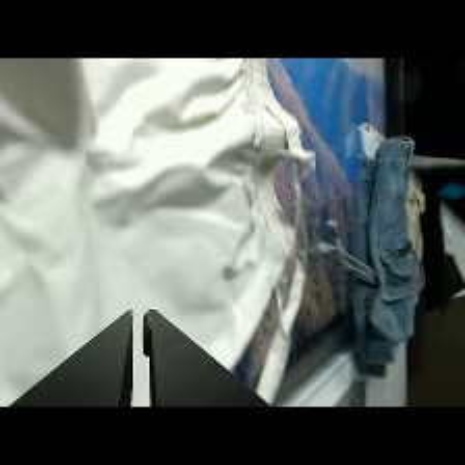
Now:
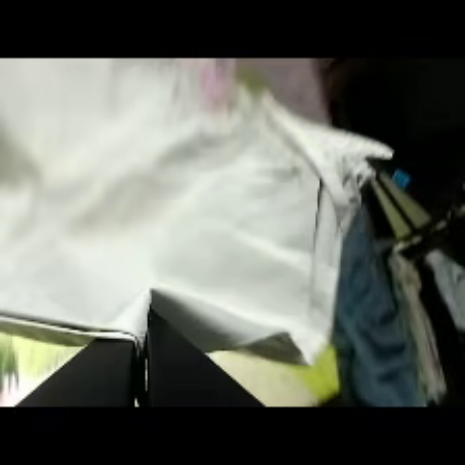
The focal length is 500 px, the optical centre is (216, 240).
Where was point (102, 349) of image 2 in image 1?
on the gripper
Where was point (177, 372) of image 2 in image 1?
on the gripper
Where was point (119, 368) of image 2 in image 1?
on the gripper
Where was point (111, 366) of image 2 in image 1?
on the gripper
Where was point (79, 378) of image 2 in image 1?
on the gripper
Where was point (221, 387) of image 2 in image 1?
on the gripper
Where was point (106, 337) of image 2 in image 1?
on the gripper
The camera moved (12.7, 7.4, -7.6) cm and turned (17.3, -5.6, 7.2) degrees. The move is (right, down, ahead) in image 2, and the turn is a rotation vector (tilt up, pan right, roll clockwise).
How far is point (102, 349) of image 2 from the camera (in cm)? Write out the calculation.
Same point in image 1: it moves with the camera, so can't triangulate
Estimated depth ≈ 12.7 cm
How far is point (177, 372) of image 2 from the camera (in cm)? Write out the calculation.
Same point in image 1: it moves with the camera, so can't triangulate
Estimated depth ≈ 11.5 cm
